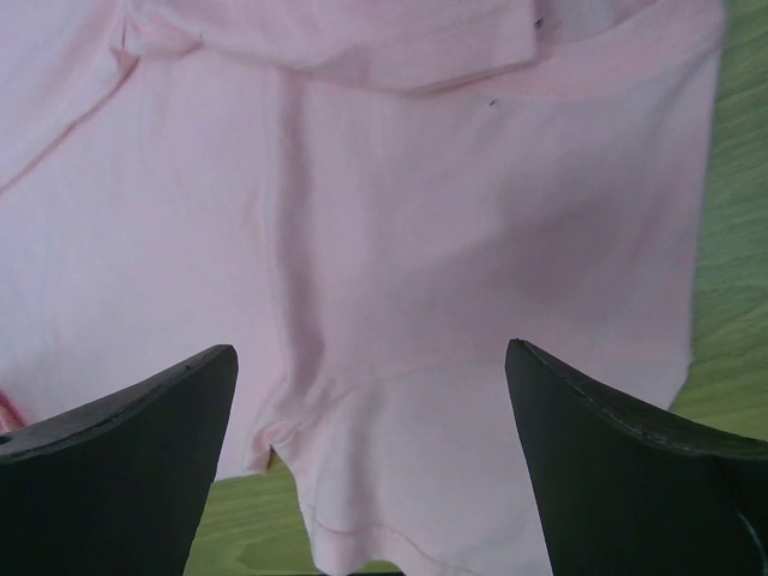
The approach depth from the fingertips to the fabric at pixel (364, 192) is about 3.6 in.
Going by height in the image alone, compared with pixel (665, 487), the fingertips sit higher.
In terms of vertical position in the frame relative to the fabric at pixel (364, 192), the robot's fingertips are further down.
